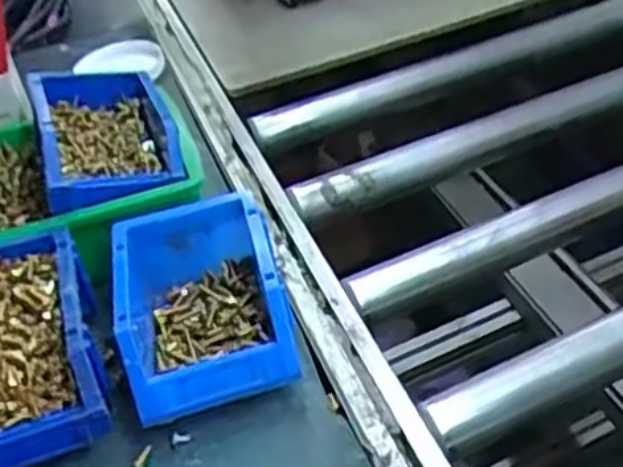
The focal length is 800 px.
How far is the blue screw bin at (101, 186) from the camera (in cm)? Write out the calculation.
Edge pixels: (55, 72), (84, 207)
Actual span ~ 11.9 cm
Span in the image = sqrt((84 - 55)**2 + (207 - 72)**2) = 138 px
Distance from the camera = focal length * actual span / span in the image = 800 * 11.9 / 138 = 69.0 cm
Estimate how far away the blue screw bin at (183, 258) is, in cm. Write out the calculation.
Edge pixels: (168, 208), (225, 403)
Actual span ~ 14.9 cm
Span in the image = sqrt((225 - 168)**2 + (403 - 208)**2) = 203 px
Distance from the camera = focal length * actual span / span in the image = 800 * 14.9 / 203 = 58.7 cm
